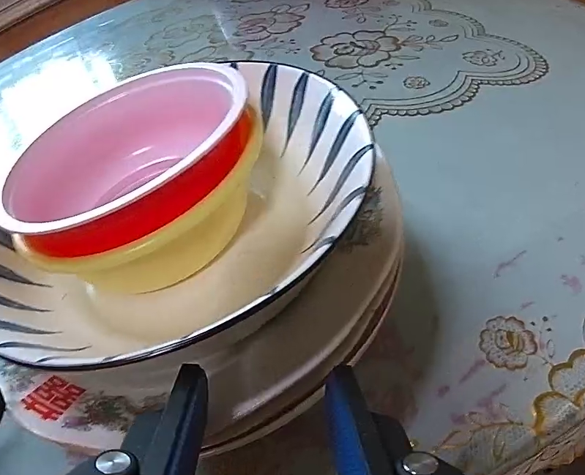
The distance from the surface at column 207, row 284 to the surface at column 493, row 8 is 48 centimetres.
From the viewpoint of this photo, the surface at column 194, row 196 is 14 centimetres away.
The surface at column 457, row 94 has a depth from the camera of 31 centimetres.
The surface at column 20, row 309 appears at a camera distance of 16 centimetres.
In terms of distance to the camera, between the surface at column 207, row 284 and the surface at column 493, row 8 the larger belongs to the surface at column 493, row 8.
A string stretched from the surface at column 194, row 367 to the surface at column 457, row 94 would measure 29 centimetres.
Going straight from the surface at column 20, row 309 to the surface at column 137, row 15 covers 69 centimetres.
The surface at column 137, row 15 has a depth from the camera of 68 centimetres.
